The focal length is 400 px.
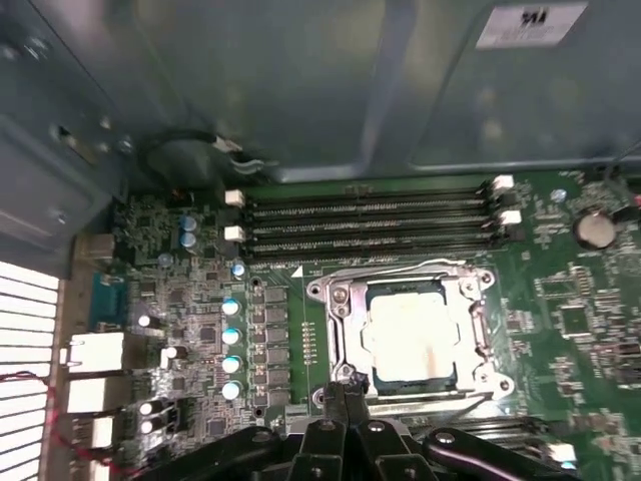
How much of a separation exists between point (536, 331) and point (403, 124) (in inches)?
5.20

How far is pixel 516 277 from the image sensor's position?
22.1 cm

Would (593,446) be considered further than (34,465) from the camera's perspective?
Yes

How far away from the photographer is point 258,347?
20.9 cm

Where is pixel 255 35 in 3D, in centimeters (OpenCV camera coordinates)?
(-2.1, -7.0, 13.1)

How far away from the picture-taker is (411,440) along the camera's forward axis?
10.7 centimetres

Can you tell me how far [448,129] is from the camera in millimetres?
193

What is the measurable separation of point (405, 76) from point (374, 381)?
0.464 feet

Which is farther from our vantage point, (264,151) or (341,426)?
(264,151)

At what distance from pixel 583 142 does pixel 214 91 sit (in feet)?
0.63

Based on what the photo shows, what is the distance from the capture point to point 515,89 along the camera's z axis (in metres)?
0.17

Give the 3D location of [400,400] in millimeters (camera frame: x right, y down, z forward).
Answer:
(41, 78, 200)

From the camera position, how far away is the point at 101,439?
18.3cm

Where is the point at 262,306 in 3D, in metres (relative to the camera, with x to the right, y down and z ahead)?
(-0.030, 0.032, 0.214)

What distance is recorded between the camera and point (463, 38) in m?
0.14

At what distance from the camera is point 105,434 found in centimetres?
18.3

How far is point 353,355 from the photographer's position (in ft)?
0.67

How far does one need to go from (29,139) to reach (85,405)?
0.12 meters

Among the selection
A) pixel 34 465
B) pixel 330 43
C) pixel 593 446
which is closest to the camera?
pixel 330 43

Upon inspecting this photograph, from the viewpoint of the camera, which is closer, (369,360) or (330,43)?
(330,43)

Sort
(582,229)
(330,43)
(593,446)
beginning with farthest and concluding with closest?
(582,229) > (593,446) > (330,43)

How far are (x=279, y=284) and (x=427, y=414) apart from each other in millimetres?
102

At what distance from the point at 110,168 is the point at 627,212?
27.4 cm
